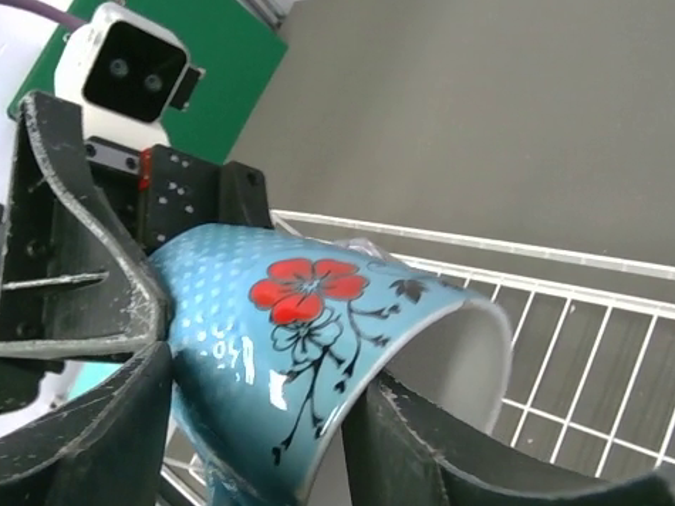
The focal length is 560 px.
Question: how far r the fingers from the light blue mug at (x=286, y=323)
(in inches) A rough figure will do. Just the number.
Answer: 1

